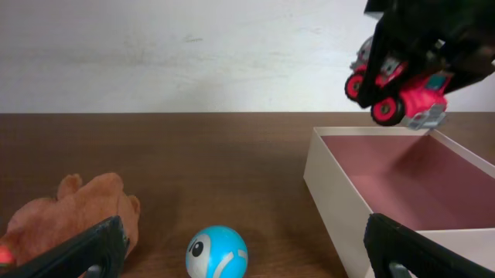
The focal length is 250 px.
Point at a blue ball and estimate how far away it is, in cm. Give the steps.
Position in the image: (217, 249)
Endpoints: (186, 252), (247, 252)
Size in pixels = 247 − 186 = 61 px
Real size ≈ 5.5 cm
Distance = focal length × real size ÷ size in pixels = 250 × 5.5 ÷ 61 = 22.5 cm
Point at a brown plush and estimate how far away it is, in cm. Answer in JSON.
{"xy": [50, 219], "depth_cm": 22.3}
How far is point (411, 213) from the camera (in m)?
0.35
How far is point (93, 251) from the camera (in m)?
0.08
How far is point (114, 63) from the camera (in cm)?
53.3
